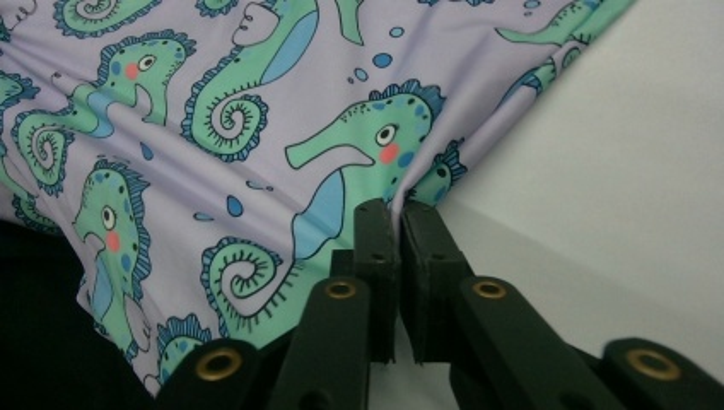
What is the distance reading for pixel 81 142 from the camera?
14.9 cm

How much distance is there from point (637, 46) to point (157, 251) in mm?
177

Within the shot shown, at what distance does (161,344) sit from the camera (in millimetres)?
111

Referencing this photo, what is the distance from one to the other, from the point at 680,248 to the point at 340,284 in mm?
96

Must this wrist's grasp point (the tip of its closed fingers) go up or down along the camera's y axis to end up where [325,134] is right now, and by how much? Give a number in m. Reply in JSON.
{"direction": "up", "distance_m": 0.032}

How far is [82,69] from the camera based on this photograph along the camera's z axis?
0.600 ft

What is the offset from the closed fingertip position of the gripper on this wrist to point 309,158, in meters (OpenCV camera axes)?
(-0.027, -0.023, 0.017)

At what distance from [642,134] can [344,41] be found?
0.114 metres

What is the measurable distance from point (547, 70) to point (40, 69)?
0.762ft

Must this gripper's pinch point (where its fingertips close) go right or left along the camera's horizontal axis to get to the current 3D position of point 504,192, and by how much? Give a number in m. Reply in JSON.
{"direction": "right", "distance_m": 0.037}

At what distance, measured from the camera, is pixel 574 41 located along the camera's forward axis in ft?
0.409

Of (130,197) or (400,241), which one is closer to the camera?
(400,241)

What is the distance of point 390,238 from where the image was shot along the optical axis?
0.087 metres

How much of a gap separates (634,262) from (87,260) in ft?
0.627

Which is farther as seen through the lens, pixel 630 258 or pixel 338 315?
pixel 630 258

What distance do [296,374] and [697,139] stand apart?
0.444ft

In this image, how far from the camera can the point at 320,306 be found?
0.067 meters

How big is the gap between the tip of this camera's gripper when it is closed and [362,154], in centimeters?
2.7

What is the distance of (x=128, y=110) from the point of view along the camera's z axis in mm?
163

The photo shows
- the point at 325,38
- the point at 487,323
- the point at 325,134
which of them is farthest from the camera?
the point at 325,38

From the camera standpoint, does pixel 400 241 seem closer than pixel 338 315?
No

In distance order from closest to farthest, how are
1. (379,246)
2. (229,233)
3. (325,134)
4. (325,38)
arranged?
(379,246)
(229,233)
(325,134)
(325,38)

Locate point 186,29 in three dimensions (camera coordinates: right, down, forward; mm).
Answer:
(-85, -86, 181)

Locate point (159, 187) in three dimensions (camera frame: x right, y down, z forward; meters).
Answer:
(-0.069, -0.006, 0.126)

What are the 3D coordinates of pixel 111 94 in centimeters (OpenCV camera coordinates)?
(-11.7, -5.2, 17.3)

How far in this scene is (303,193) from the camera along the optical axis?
0.122 meters

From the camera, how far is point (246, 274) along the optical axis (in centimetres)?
9.9
